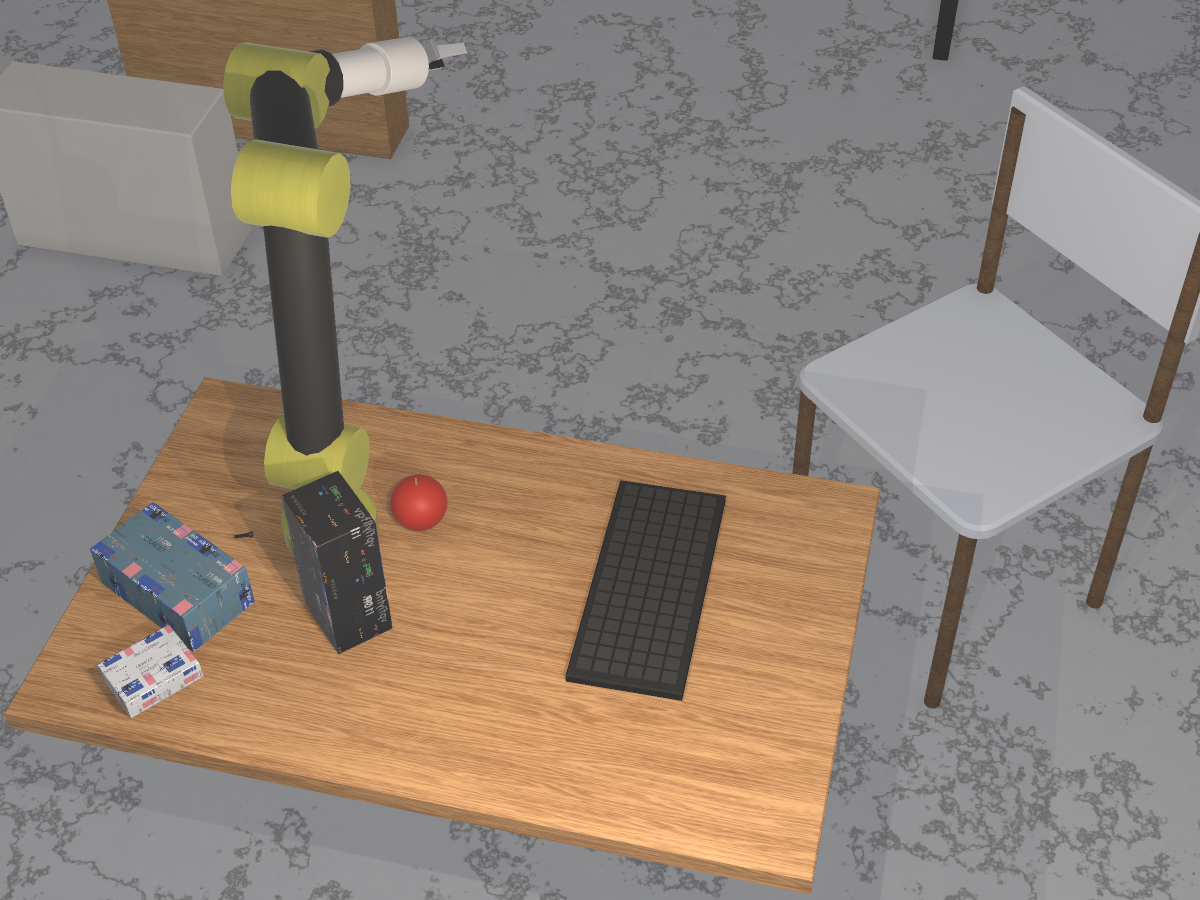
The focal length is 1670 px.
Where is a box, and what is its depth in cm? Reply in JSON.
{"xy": [150, 671], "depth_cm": 182.3}
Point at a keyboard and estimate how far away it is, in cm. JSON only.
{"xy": [647, 591], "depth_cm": 190.9}
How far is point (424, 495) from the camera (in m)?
1.96
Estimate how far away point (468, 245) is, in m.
3.68
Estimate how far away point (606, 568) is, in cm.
193.0
